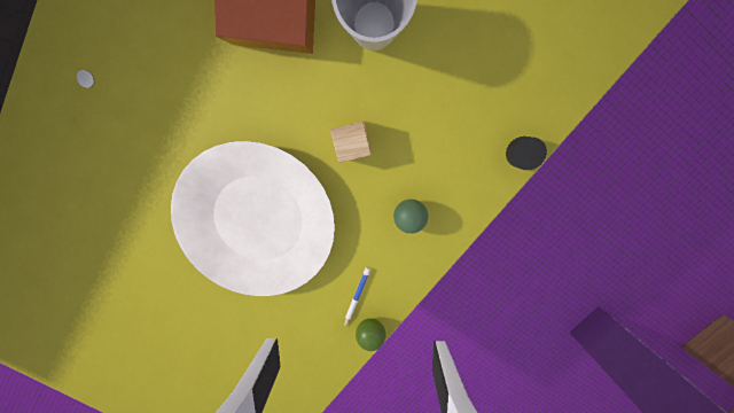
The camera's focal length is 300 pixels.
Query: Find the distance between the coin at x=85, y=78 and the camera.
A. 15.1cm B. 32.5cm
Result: B
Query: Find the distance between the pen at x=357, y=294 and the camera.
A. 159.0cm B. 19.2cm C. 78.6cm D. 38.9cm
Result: D
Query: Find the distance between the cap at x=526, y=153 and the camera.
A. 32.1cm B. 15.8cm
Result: A
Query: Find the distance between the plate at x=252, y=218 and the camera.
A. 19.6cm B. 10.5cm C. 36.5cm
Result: C
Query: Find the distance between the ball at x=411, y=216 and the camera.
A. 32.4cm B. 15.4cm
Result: A
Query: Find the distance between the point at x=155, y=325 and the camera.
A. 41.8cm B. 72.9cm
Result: A
